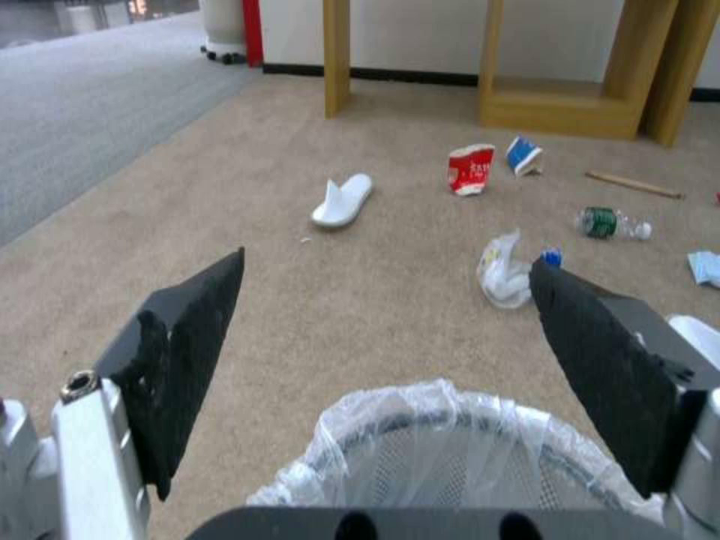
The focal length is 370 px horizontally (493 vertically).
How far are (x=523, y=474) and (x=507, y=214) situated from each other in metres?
0.86

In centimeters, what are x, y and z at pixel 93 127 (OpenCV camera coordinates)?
(-109.3, -44.2, 148.0)

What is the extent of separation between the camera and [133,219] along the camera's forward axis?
96.8cm

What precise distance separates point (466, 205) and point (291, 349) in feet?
2.02

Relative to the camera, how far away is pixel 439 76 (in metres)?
2.02

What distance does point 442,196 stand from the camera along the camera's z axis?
1071mm

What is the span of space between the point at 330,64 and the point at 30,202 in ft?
3.51

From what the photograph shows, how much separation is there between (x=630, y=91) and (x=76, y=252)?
6.236 feet

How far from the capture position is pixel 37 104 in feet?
5.61

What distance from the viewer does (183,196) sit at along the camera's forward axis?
3.477 feet

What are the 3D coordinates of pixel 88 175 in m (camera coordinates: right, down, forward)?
(-0.869, -0.230, 1.155)

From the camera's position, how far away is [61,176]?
115.3cm

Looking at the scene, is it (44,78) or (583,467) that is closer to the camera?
(583,467)

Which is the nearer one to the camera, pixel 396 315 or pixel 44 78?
pixel 396 315

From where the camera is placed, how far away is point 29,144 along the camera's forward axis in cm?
135.2

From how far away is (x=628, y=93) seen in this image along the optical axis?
1468 mm

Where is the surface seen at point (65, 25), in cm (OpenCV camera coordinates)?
(-289.3, -180.5, 355.3)

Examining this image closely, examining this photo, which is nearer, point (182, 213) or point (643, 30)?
point (182, 213)

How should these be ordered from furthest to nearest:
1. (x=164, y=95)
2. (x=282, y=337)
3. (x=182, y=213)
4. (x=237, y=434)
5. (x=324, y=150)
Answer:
(x=164, y=95), (x=324, y=150), (x=182, y=213), (x=282, y=337), (x=237, y=434)

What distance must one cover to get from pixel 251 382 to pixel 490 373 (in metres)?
0.40

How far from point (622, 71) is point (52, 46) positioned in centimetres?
371.2

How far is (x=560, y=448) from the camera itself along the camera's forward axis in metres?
0.21

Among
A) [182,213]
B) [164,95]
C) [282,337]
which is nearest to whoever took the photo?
[282,337]
